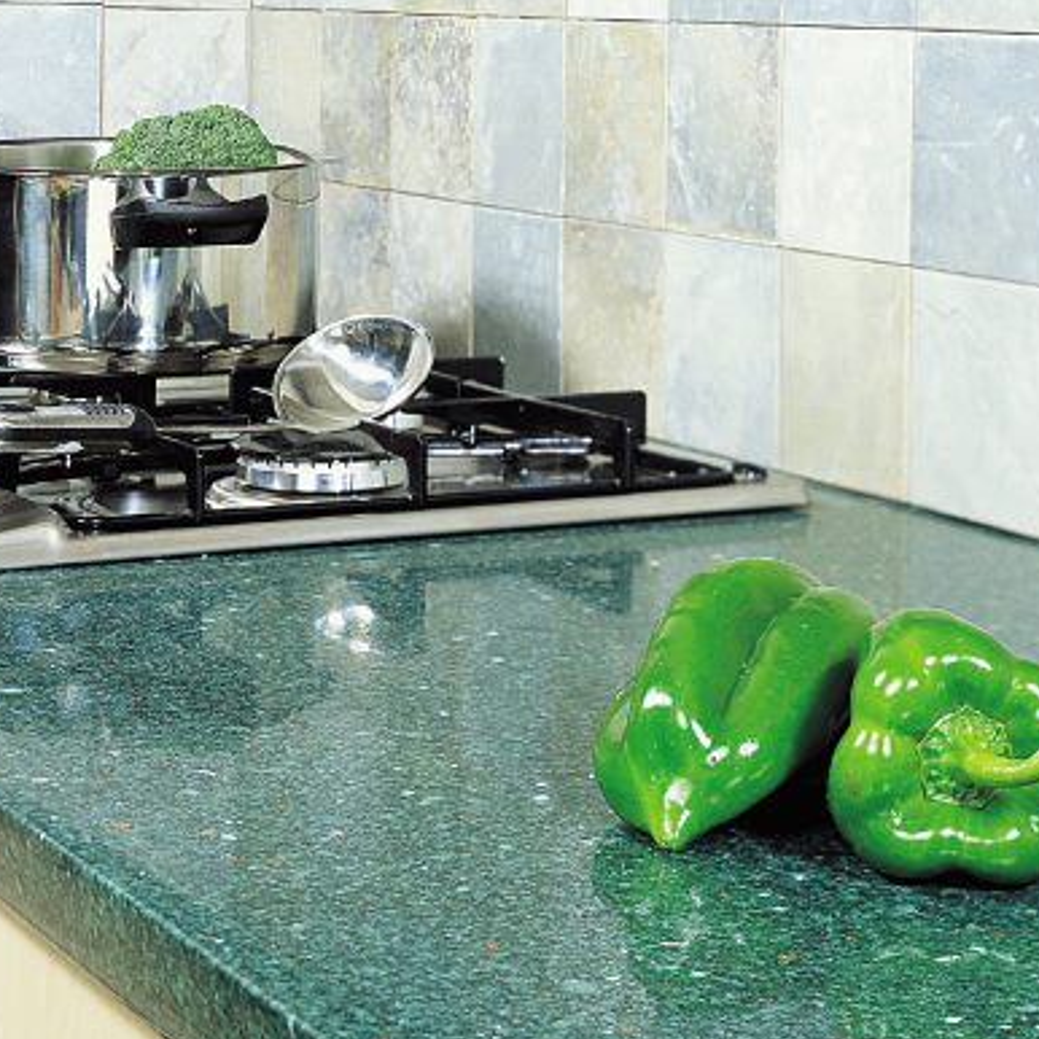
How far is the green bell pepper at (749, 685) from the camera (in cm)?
90.7
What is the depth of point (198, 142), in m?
1.841
